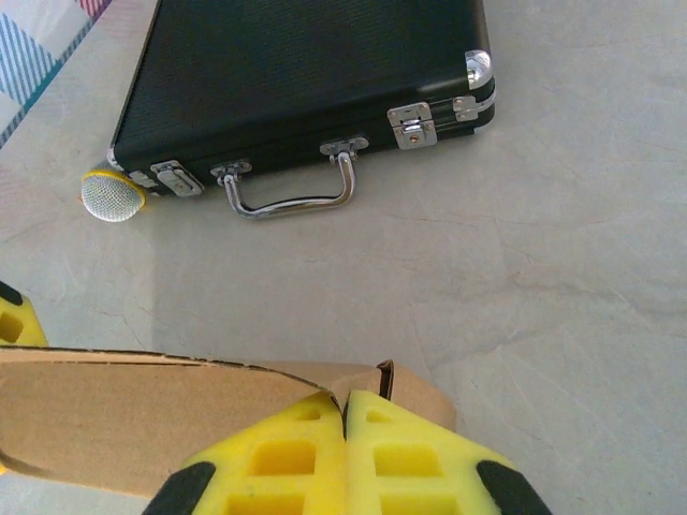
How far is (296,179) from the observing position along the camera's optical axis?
340 millimetres

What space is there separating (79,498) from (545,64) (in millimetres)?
454

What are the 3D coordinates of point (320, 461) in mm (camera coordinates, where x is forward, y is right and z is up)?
(65, -3, -32)

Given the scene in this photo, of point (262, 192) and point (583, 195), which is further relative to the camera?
point (262, 192)

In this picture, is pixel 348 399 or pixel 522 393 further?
pixel 522 393

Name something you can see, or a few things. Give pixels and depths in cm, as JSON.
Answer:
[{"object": "box", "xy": [129, 408], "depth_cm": 11.4}, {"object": "metal handle", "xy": [290, 204], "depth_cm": 32.0}]

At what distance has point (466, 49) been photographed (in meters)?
0.247

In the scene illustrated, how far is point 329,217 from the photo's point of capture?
0.315 metres

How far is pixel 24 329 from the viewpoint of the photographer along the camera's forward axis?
0.179 metres

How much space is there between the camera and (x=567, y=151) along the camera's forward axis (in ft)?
0.884

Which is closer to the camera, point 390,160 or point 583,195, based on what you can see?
point 583,195

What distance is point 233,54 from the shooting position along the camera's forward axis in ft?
1.077

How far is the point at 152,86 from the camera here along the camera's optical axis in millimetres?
352

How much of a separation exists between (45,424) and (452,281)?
0.696 feet

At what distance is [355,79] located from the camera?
0.270m

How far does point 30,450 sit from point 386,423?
139 mm

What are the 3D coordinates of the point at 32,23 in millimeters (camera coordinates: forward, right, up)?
(591, -432, 333)

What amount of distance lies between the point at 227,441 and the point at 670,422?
0.221 meters
